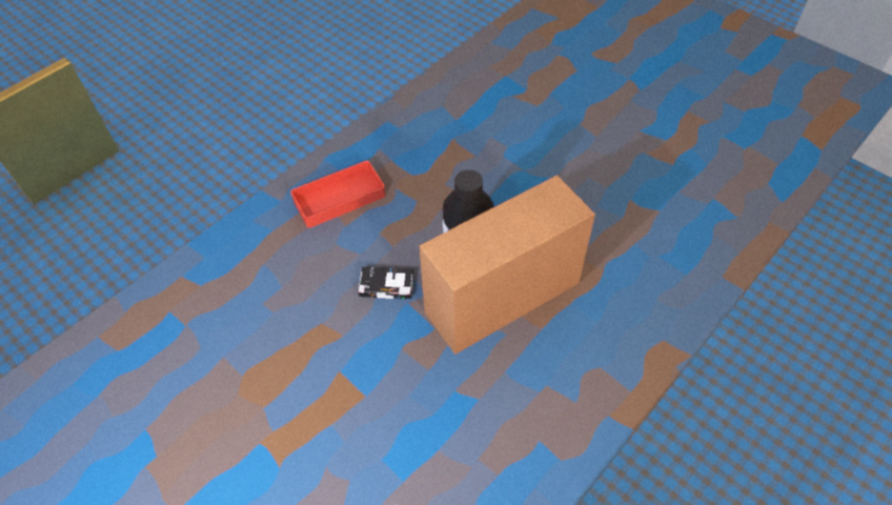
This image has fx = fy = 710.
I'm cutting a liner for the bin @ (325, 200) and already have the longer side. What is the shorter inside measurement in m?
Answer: 0.051
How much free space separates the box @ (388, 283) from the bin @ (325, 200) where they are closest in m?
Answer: 0.095
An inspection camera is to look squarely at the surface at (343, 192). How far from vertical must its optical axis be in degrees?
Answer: 0
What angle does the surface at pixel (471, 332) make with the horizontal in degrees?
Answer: 90
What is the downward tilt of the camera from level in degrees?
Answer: 54
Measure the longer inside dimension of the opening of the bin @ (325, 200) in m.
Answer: 0.107
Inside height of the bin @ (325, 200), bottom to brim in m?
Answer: 0.017
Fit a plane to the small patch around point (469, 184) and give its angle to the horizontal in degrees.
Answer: 1
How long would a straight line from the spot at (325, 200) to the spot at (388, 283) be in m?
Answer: 0.165
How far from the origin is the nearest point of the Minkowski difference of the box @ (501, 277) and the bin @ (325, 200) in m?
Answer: 0.179
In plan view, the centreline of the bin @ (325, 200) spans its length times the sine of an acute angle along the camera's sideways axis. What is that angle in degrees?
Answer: 63
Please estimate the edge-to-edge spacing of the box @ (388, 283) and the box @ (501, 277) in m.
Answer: 0.025
